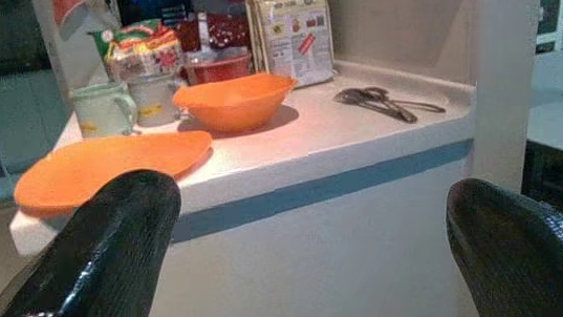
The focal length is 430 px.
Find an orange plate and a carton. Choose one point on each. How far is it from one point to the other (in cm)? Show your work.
Orange plate: at (111, 167), depth ≈ 52.3 cm
Carton: at (296, 25), depth ≈ 80.7 cm
Difference across the image ≈ 35.0 cm
Depth difference = 80.7 - 52.3 = 28.4 cm
Straight-line distance = sqrt(difference across the image^2 + depth difference^2) = sqrt(35.0^2 + 28.4^2) = 45.1 cm
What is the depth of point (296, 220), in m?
0.540
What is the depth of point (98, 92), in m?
0.634
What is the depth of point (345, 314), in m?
0.626
